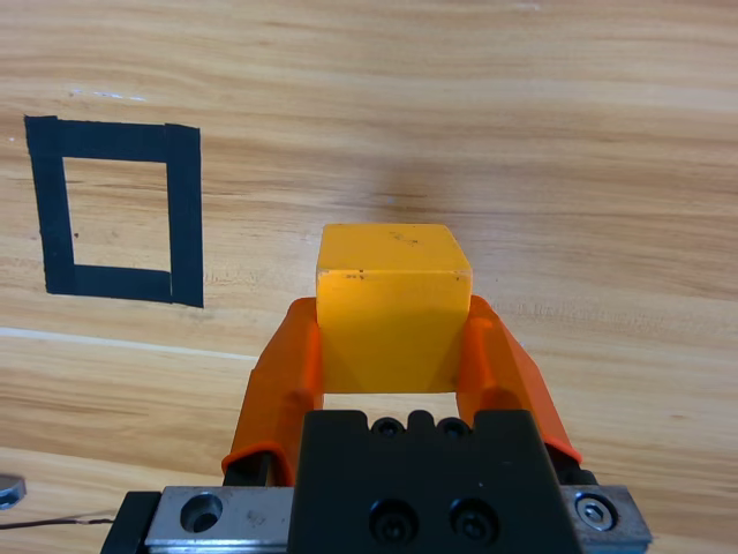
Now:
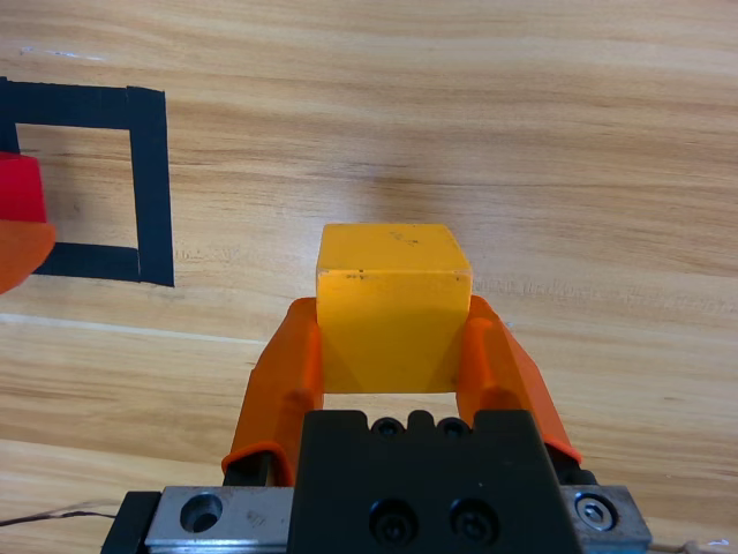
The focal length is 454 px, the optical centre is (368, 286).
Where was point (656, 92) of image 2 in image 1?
[657, 128]
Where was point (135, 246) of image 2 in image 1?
[168, 269]
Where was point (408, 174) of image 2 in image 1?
[425, 204]
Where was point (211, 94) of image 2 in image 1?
[242, 130]
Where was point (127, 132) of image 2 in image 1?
[164, 164]
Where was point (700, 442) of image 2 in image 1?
[708, 460]
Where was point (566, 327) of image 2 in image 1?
[576, 347]
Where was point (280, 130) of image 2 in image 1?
[306, 164]
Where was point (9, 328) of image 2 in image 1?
[48, 345]
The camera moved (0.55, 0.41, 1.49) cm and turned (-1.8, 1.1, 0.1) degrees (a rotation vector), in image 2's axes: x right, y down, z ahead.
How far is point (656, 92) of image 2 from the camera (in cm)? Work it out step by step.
In image 1: (657, 128)
Lens distortion: small
With the camera's turn undone = (657, 128) rotated by (1.8, -1.1, -0.1) degrees = (648, 113)
Parallax in y = 113 - 92 = 21 px
Pixels from centre = 113 - 286 = -173 px
Depth = (focal length * move down - pixels from centre * move ahead) / parallax = (454 * 0.41 - (-173) * 1.49) / 21 = (186.14 - (-257.77)) / 21 = 443.91 / 21 = 21.1 cm
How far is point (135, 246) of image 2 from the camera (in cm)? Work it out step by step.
In image 1: (168, 269)
Lens distortion: small
With the camera's turn undone = (168, 269) rotated by (1.8, -1.1, -0.1) degrees = (157, 255)
Parallax in x = 157 - 135 = 22 px
Pixels from centre = 157 - 368 = -211 px
Depth = (focal length * move right - pixels from centre * move ahead) / parallax = (454 * 0.55 - (-211) * 1.49) / 22 = (249.7 - (-314.39)) / 22 = 564.09 / 22 = 25.6 cm
